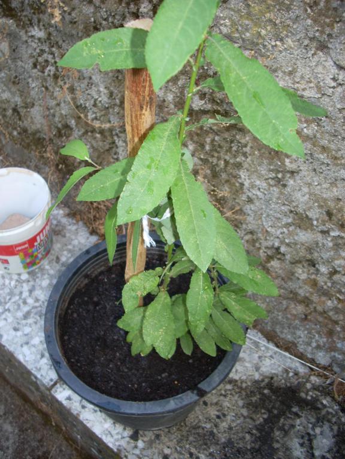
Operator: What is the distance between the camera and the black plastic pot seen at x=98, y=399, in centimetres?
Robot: 106.0
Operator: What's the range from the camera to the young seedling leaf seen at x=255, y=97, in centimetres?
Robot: 72.8
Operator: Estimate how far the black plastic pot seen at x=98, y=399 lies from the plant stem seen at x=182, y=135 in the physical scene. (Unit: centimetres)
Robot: 45.6
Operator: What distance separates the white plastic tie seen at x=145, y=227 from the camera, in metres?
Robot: 0.984
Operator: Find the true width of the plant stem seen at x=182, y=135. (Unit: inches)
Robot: 0.3
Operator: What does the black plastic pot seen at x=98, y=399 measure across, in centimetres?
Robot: 30.2
